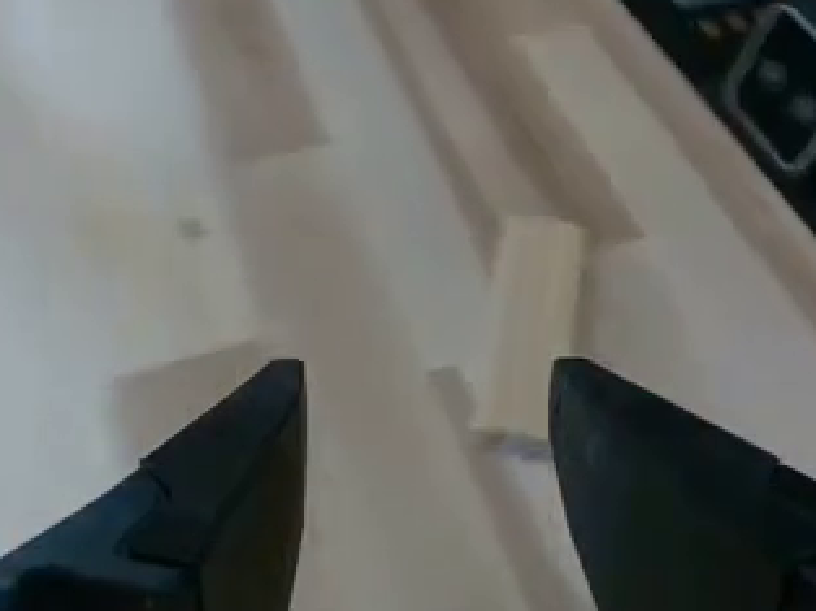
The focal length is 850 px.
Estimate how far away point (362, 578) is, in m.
0.213
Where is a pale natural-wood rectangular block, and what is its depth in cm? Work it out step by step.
Pixel: (534, 271)
Endpoints: (489, 321), (573, 335)
Span in pixels = √((573 − 489)² + (335 − 321)²) = 85 px
Real span ≈ 2.4 cm
Distance from the camera = focal length × real span / span in pixels = 850 × 2.4 / 85 = 24.0 cm
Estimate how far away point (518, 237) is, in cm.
26.2
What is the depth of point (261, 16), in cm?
35.5
